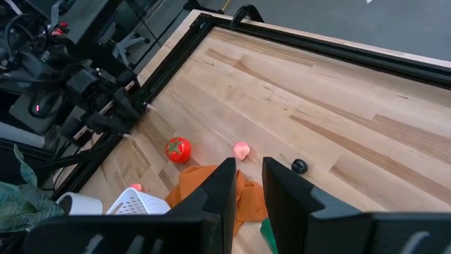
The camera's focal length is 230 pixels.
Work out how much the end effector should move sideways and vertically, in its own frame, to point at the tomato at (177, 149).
The gripper should go 11.9 cm to the left and 15.2 cm down.

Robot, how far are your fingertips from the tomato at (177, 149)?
It's 38.1 cm.

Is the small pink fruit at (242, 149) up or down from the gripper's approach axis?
Shift down.

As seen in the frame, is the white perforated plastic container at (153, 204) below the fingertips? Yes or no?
Yes.

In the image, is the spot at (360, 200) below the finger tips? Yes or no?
Yes.

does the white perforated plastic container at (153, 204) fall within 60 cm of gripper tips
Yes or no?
Yes.

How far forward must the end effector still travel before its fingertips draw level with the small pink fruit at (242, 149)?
28.2 cm from the fingertips.

